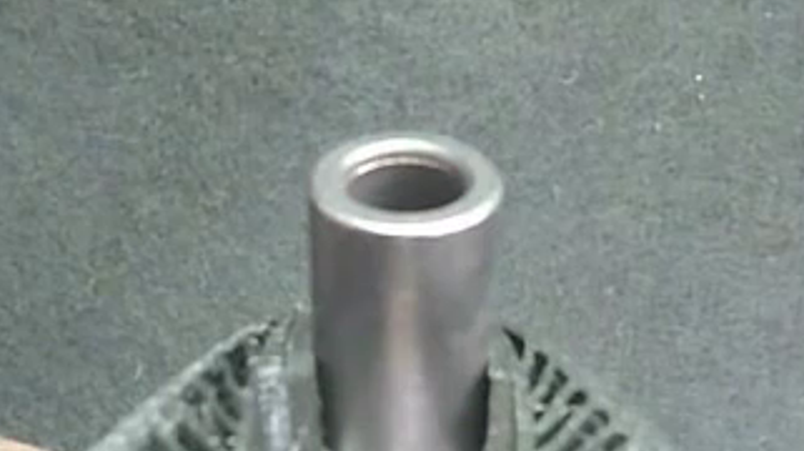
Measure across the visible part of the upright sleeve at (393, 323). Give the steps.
Actual span: about 1.9 cm
Edges: (311, 323), (489, 323)
Span in the image = 489 - 311 = 178 px
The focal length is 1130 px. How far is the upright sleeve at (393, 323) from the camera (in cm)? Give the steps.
Depth = focal length * actual span / span in the image = 1130 * 1.9 / 178 = 12.1 cm
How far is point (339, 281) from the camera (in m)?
0.115
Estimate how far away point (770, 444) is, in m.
0.245
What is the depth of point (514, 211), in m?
0.230
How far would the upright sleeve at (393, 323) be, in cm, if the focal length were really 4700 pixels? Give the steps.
Depth = focal length * actual span / span in the image = 4700 * 1.9 / 178 = 50.2 cm
